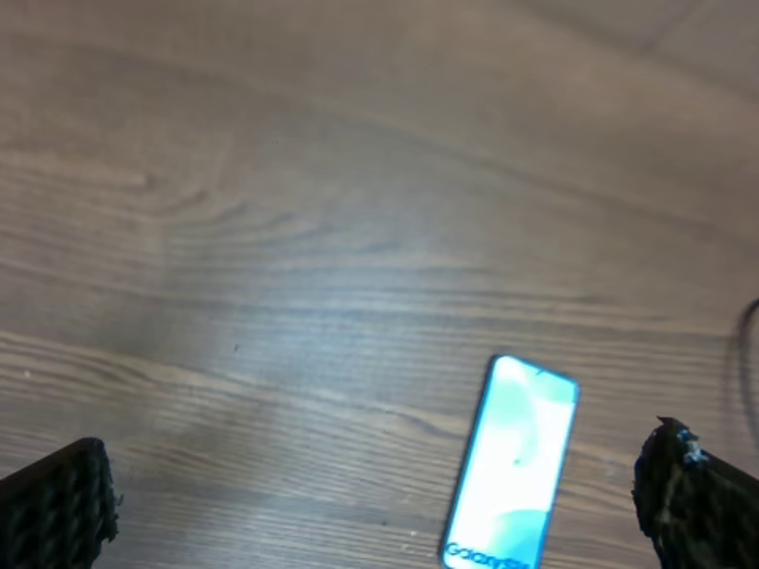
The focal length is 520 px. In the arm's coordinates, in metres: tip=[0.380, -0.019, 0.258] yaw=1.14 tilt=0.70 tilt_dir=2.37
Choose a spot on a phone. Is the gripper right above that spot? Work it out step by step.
Phone: at (495, 535)
Going straight down, the gripper lands at: (251, 409)
Offset right in the picture ≈ 0.175 m
Offset up in the picture ≈ -0.088 m
Picture right, in the arm's axes = (cos(yaw), sin(yaw)) = (cos(1.14), sin(1.14)) = (0.418, 0.909)
Picture up, in the arm's axes = (-sin(yaw), cos(yaw)) = (-0.909, 0.418)
Move = offset right × picture right + offset up × picture up = 0.175 × (0.418, 0.909) + (-0.088) × (-0.909, 0.418) = (0.153, 0.122) m
Target = tip + move = (0.380, -0.019) + (0.153, 0.122) = (0.533, 0.103) m
Distance to move = √(0.153² + 0.122²) = 0.196 m
Lined up (within 0.02 m)? 0.196 ≥ 0.02, so no
